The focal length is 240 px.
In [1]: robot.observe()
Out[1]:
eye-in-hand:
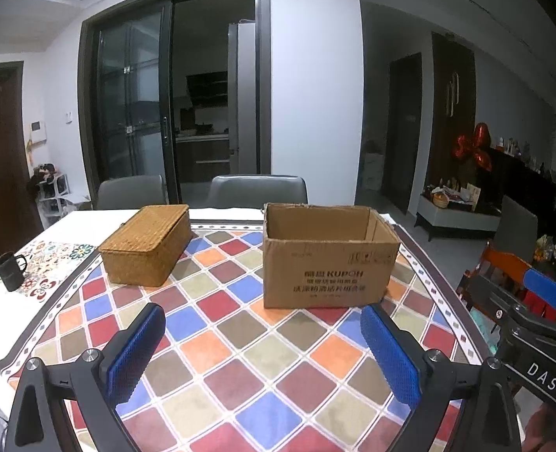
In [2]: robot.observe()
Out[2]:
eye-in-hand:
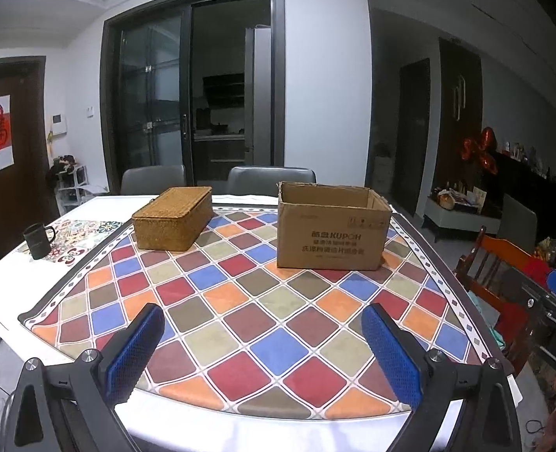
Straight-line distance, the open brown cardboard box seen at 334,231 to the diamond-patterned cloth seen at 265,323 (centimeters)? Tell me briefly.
Roughly 22.0 cm.
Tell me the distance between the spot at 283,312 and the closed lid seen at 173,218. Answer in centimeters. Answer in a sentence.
I'd say 33.0 cm.
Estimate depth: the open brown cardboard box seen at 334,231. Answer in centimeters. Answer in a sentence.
That's 46.7 cm.
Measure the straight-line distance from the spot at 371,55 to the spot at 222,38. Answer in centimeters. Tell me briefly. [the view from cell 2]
276.8 cm or so.
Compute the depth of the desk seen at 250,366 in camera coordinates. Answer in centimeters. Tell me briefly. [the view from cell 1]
Maybe 31.3 cm.
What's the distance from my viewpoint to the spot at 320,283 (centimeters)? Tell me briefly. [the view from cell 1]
About 39.7 cm from the camera.
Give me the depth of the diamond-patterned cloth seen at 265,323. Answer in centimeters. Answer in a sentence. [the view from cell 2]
The camera is 36.9 cm from the diamond-patterned cloth seen at 265,323.
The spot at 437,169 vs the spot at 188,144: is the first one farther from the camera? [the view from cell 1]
no
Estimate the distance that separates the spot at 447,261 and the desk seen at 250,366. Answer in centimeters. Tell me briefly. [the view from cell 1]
About 224.3 cm.
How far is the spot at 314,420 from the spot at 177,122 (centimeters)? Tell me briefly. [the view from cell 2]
196.0 cm or so.
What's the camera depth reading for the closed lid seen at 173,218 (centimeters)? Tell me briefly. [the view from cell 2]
52.3 cm.
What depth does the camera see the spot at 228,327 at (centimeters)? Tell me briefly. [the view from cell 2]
35.6 cm.
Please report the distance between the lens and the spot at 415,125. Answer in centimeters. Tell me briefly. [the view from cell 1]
Around 241.6 cm.
